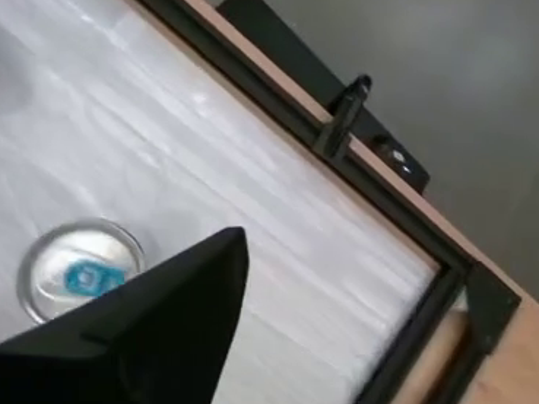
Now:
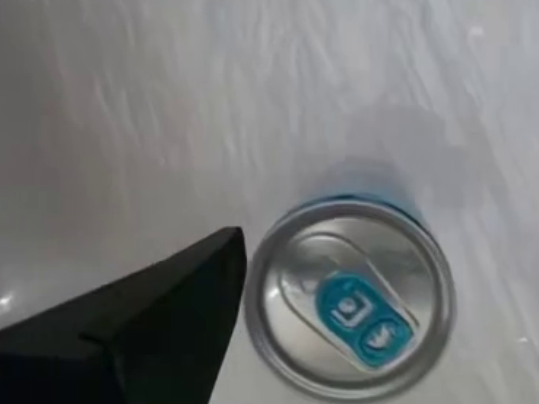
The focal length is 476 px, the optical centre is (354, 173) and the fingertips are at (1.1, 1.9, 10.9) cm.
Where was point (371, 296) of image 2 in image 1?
[96, 268]
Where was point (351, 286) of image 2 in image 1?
[82, 268]
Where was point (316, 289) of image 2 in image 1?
[62, 277]
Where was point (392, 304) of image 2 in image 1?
[109, 265]
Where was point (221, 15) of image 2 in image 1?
out of view
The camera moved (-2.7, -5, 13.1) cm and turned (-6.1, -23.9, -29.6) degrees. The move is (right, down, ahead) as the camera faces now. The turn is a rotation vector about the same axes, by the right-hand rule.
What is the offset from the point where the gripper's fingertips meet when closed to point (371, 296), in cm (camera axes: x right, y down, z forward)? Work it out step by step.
Match in image 1: (96, 268)
Lens distortion: small
Without the rotation = (96, 268) rotated by (6.1, 23.9, 29.6) degrees = (310, 134)
Parallax in y = 134 - 296 = -162 px
Pixels from centre = 134 - 173 = -39 px
Depth = (focal length * move down - pixels from centre * move ahead) / parallax = (476 * (-5) - (-39) * 13.1) / (-162) = (-2380 - (-510.9)) / (-162) = -1869.1 / (-162) = 11.5 cm
Right of the camera = (x - centre x) * depth / focal length = (371 - 354) * 11.5 / 476 = 0.4 cm
Down from the camera = (y - centre y) * depth / focal length = (296 - 173) * 11.5 / 476 = 3.0 cm
Offset = (right, down, depth) - fingertips = (0.4, 3.0, 11.5) - (1.1, 1.9, 10.9) = (-0.7, 1.1, 0.6) cm
Between the fingers? maybe
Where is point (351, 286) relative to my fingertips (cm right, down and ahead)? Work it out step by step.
Match in image 1: (82, 268)
Lens distortion: small
Without the rotation = (82, 268) rotated by (6.1, 23.9, 29.6) degrees = (301, 129)
Parallax in y = 129 - 286 = -157 px
Pixels from centre = 129 - 173 = -44 px
Depth = (focal length * move down - pixels from centre * move ahead) / parallax = (476 * (-5) - (-44) * 13.1) / (-157) = (-2380 - (-576.4)) / (-157) = -1803.6 / (-157) = 11.5 cm
Right of the camera = (x - centre x) * depth / focal length = (351 - 354) * 11.5 / 476 = -0.1 cm
Down from the camera = (y - centre y) * depth / focal length = (286 - 173) * 11.5 / 476 = 2.7 cm
Offset = (right, down, depth) - fingertips = (-0.1, 2.7, 11.5) - (1.1, 1.9, 10.9) = (-1.2, 0.8, 0.6) cm
Between the fingers? maybe
